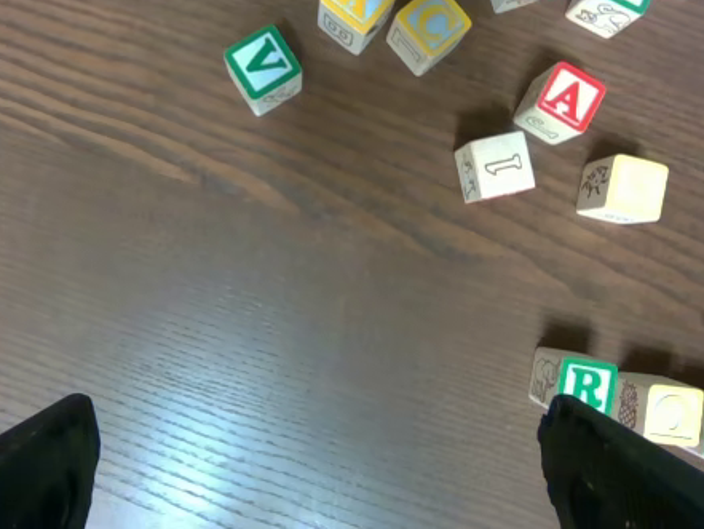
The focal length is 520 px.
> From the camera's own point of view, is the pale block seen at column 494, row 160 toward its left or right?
right
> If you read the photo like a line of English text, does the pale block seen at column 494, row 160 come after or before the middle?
after
